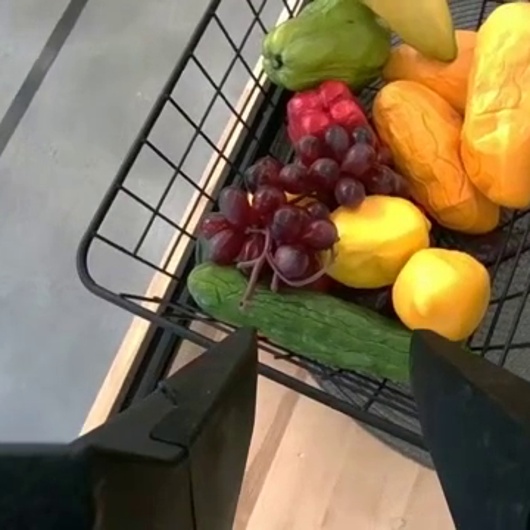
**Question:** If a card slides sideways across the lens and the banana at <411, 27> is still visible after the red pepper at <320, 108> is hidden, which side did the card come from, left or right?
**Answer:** left

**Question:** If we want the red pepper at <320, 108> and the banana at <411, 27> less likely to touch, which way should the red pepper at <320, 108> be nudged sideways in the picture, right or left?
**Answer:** left

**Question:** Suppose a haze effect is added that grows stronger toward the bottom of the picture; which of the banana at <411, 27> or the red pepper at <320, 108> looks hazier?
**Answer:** the red pepper

